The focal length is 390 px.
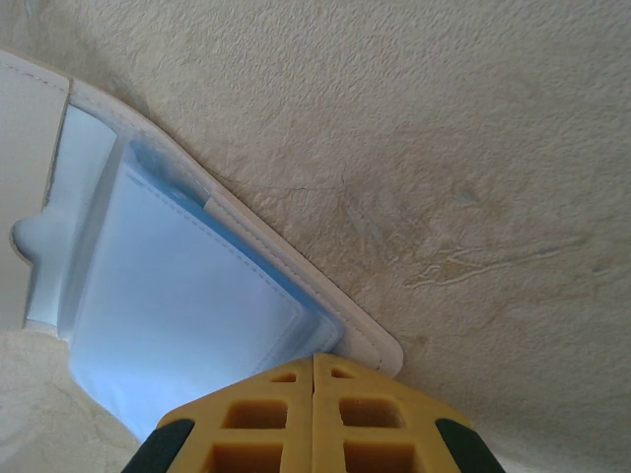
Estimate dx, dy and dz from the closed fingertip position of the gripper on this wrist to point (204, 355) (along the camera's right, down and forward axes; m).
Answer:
(-0.029, -0.002, 0.009)

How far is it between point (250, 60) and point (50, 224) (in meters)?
0.075

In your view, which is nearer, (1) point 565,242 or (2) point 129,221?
(1) point 565,242

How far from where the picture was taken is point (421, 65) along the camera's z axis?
0.214 ft

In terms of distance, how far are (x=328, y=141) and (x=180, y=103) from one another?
0.127ft

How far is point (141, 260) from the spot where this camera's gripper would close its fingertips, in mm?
52

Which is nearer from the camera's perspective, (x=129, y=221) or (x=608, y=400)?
(x=608, y=400)

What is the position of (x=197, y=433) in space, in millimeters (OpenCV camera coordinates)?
(-18, 31, 60)

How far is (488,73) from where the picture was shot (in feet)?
0.201

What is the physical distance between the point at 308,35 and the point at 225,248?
0.047 metres

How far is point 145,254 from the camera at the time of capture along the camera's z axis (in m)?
0.097

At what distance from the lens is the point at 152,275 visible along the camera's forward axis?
99 mm

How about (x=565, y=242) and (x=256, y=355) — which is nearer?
(x=565, y=242)

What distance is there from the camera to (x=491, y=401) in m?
0.079

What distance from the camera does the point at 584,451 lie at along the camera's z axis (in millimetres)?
74

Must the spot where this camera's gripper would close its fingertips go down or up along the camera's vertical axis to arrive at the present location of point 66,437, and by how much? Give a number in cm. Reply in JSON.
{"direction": "down", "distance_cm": 6.6}

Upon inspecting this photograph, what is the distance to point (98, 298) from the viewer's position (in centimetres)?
11.0

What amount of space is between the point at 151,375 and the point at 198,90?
83mm

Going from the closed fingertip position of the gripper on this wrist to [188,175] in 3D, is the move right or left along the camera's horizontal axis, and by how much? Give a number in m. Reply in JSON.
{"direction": "left", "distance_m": 0.030}

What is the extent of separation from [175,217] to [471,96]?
66 millimetres

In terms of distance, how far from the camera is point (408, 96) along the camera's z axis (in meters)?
0.068

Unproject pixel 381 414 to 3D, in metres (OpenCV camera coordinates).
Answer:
(0.013, 0.034, 0.073)

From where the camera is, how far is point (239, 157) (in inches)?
3.47

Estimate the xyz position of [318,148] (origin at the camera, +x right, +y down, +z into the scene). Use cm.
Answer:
(0.1, -1.7, 7.8)

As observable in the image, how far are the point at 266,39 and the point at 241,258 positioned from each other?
0.150 feet
